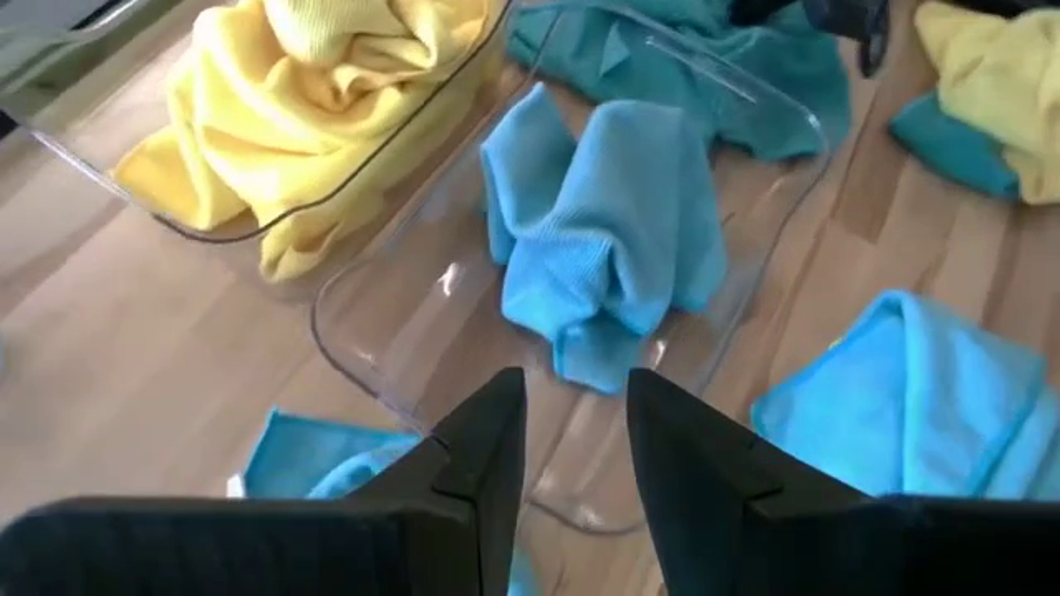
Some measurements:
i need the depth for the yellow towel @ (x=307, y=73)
~278 mm
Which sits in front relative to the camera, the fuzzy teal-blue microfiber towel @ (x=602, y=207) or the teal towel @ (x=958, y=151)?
The fuzzy teal-blue microfiber towel
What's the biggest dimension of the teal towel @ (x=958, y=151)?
~110 mm
